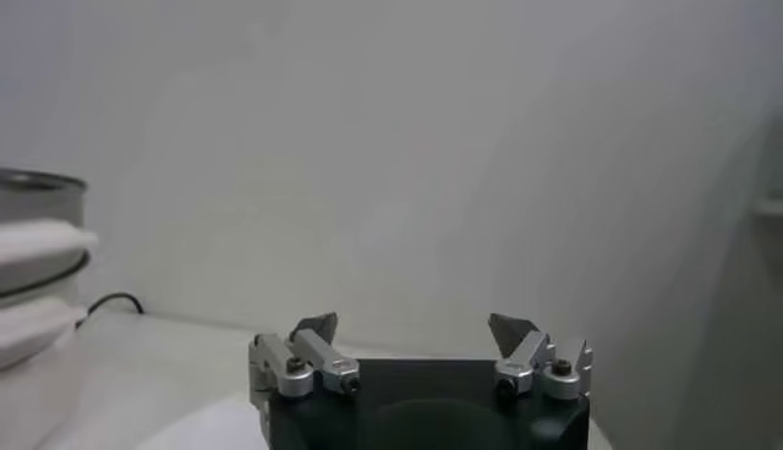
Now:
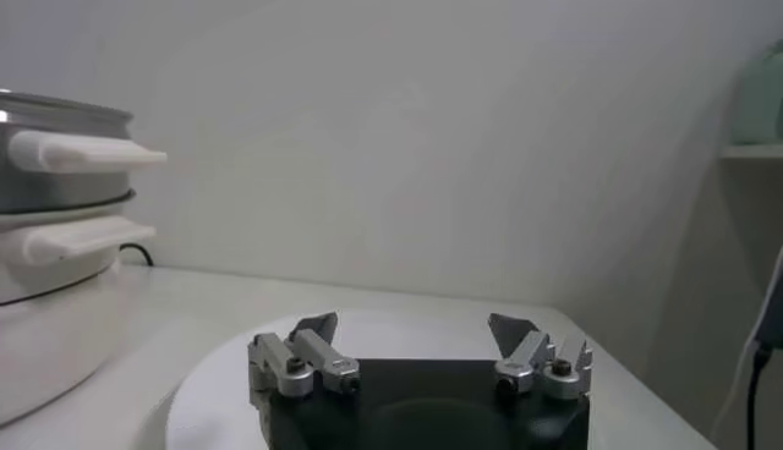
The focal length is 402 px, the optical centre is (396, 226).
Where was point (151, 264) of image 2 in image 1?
[140, 312]
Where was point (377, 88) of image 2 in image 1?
[363, 138]
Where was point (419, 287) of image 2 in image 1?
[408, 344]
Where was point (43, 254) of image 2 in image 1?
out of view
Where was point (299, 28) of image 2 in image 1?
[285, 78]
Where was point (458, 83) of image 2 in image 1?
[448, 132]
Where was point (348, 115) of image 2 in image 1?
[333, 165]
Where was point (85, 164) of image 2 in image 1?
out of view
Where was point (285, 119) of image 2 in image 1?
[271, 169]
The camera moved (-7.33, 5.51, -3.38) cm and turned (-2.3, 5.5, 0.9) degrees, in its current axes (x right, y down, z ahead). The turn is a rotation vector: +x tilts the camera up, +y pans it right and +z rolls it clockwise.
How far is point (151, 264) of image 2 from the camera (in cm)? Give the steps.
In image 1: (140, 312)
Lens distortion: small
Corrected for the turn = (140, 312) rotated by (2.3, -5.5, -0.9) degrees = (86, 305)
Parallax in x = 86 − 151 = -65 px
Pixels from centre = 86 − 396 = -310 px
Depth = (focal length × move right − pixels from centre × move ahead) / parallax = (402 × (-7.33) − (-310) × (-3.38)) / (-65) = (-2946.66 − 1047.8) / (-65) = -3994.46 / (-65) = 61.5 cm
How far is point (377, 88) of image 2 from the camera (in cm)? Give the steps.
In image 1: (363, 138)
Lens distortion: small
Corrected for the turn = (363, 138) rotated by (2.3, -5.5, -0.9) degrees = (322, 121)
Parallax in x = 322 − 377 = -55 px
Pixels from centre = 322 − 396 = -74 px
Depth = (focal length × move right − pixels from centre × move ahead) / parallax = (402 × (-7.33) − (-74) × (-3.38)) / (-55) = (-2946.66 − 250.12) / (-55) = -3196.78 / (-55) = 58.1 cm
